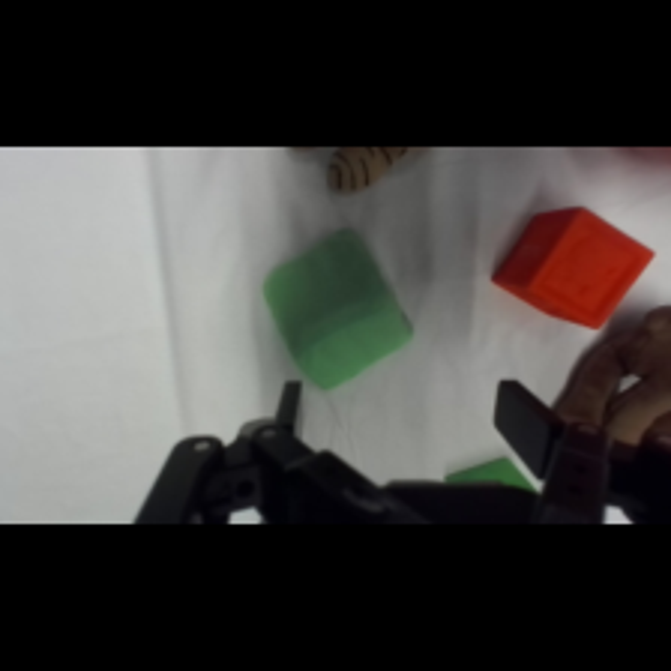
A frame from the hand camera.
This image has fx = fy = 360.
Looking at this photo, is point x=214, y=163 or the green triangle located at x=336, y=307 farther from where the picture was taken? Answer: point x=214, y=163
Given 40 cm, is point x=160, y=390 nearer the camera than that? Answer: yes
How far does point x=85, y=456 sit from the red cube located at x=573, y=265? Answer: 39.8 cm
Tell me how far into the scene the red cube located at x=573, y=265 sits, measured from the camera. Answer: 22.2 cm
